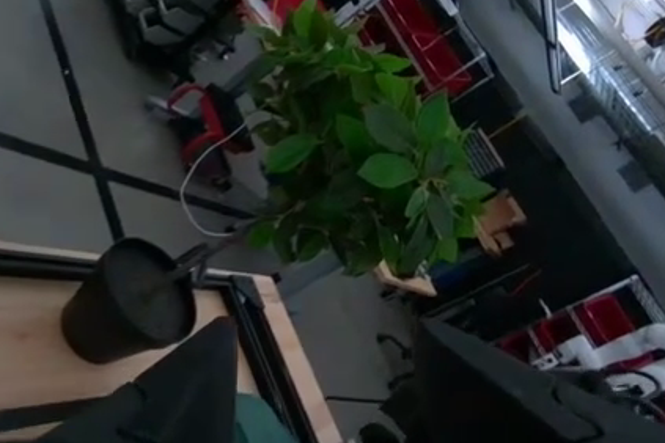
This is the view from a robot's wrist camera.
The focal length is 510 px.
Q: How far do the arm's fingertips sit from the black pot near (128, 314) in millimeters?
A: 398
Q: how far till the fingertips are even with the plant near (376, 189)
Measure in millimeters.
A: 255
Q: Would lining up on the plant mean heading right? (Y/N)
A: Y.
